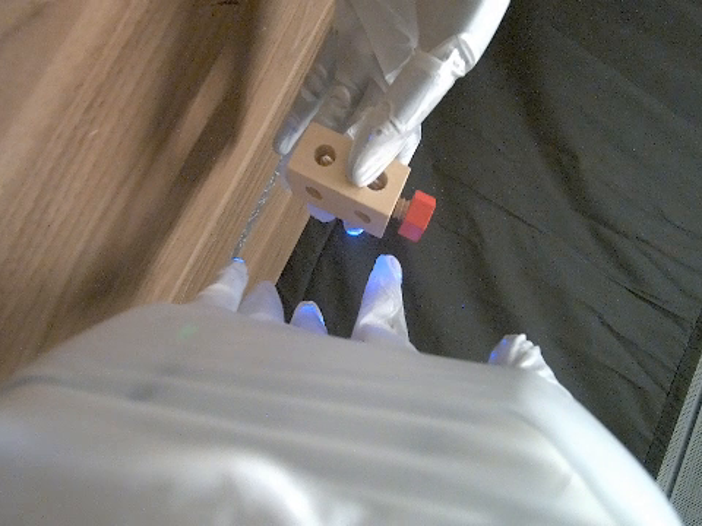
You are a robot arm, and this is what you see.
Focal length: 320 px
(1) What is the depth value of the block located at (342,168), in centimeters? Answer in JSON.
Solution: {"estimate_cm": 18.8}
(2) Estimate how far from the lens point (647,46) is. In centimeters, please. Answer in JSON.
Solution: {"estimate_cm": 74.5}
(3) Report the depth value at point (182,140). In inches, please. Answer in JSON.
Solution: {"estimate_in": 8.8}
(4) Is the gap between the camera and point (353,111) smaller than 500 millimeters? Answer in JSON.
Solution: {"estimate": true}
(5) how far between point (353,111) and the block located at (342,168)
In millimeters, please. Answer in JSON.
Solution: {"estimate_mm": 45}
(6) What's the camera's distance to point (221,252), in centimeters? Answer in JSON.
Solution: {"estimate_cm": 35.6}
